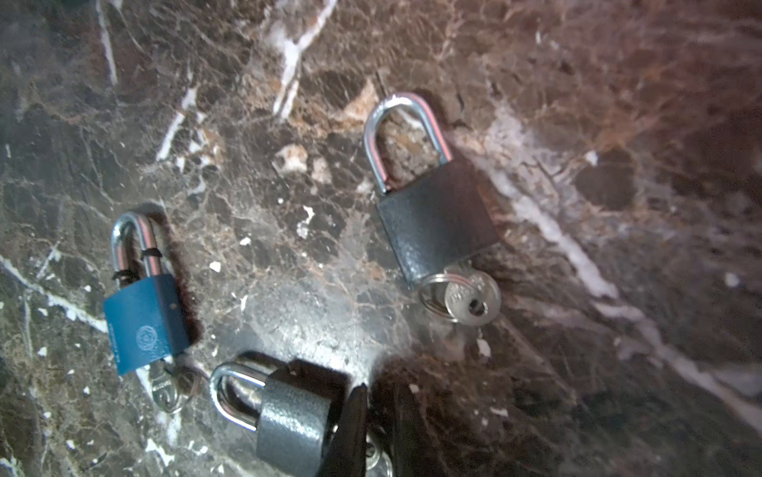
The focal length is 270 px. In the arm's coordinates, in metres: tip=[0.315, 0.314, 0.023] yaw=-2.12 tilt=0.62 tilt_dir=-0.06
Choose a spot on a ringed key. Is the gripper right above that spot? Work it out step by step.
Ringed key: pixel (471, 303)
Going straight down, the gripper lands at: (380, 392)
Gap right in the image ~ 0.033 m
Gap up in the image ~ 0.033 m
Image right, in the arm's axes = (cos(yaw), sin(yaw)) = (cos(-2.12), sin(-2.12)) = (-0.522, -0.853)
Image up, in the arm's axes = (-sin(yaw), cos(yaw)) = (0.853, -0.522)
Move = gap right * image right + gap up * image up = 0.033 * (-0.522, -0.853) + 0.033 * (0.853, -0.522) = (0.011, -0.045) m
Goal = tip + move = (0.315, 0.314) + (0.011, -0.045) = (0.326, 0.269) m
Distance to move = sqrt(0.011**2 + (-0.045)**2) = 0.046 m
Lined up (within 0.02 m)? 0.046 >= 0.02, so no
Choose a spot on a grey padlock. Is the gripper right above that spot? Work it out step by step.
Grey padlock: pixel (288, 425)
Going straight down, the gripper lands at: (380, 392)
Gap right in the image ~ -0.031 m
Gap up in the image ~ -0.010 m
Image right, in the arm's axes = (cos(yaw), sin(yaw)) = (cos(-2.12), sin(-2.12)) = (-0.522, -0.853)
Image up, in the arm's axes = (-sin(yaw), cos(yaw)) = (0.853, -0.522)
Move = gap right * image right + gap up * image up = -0.031 * (-0.522, -0.853) + (-0.010) * (0.853, -0.522) = (0.008, 0.032) m
Goal = tip + move = (0.315, 0.314) + (0.008, 0.032) = (0.323, 0.346) m
Distance to move = sqrt(0.008**2 + 0.032**2) = 0.033 m
Lined up (within 0.02 m)? 0.033 >= 0.02, so no
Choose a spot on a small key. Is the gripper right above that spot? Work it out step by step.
Small key: pixel (165, 388)
Going straight down, the gripper lands at: (380, 392)
Gap right in the image ~ -0.104 m
Gap up in the image ~ -0.008 m
Image right, in the arm's axes = (cos(yaw), sin(yaw)) = (cos(-2.12), sin(-2.12)) = (-0.522, -0.853)
Image up, in the arm's axes = (-sin(yaw), cos(yaw)) = (0.853, -0.522)
Move = gap right * image right + gap up * image up = -0.104 * (-0.522, -0.853) + (-0.008) * (0.853, -0.522) = (0.047, 0.093) m
Goal = tip + move = (0.315, 0.314) + (0.047, 0.093) = (0.362, 0.407) m
Distance to move = sqrt(0.047**2 + 0.093**2) = 0.104 m
Lined up (within 0.02 m)? 0.104 >= 0.02, so no
